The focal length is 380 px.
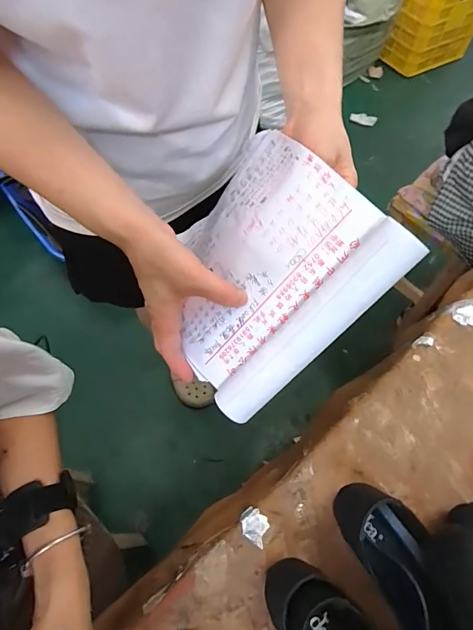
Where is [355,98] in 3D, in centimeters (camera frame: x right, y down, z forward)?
(61.5, -111.8, 196.7)

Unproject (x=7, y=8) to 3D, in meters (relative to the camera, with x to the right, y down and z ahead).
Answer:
(-0.154, -0.205, 0.256)

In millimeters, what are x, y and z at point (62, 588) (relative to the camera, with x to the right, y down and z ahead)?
(-123, 193, 269)

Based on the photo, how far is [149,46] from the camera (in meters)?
0.292

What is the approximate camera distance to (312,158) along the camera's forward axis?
1.032 ft

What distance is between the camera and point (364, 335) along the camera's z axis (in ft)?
4.200

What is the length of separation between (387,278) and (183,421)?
97.1 centimetres

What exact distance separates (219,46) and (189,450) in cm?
100.6

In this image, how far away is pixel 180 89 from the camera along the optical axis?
34.2 cm

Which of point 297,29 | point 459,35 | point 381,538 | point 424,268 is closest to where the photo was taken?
point 297,29

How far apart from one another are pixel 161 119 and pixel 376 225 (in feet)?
0.758

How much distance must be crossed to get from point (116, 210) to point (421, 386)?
435 millimetres

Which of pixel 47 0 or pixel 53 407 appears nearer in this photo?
pixel 47 0

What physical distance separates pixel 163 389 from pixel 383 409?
0.829m

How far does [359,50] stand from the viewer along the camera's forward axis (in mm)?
1853

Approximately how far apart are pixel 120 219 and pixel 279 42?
227 mm

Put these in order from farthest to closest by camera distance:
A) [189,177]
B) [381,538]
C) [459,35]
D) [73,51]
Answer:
1. [459,35]
2. [189,177]
3. [381,538]
4. [73,51]

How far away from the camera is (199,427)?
113.2 cm

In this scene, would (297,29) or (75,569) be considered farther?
(297,29)

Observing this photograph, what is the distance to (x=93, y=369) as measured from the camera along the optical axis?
49.52 inches

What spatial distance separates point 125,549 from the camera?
813mm

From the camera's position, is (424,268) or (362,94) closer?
(424,268)

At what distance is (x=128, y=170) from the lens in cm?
43.7
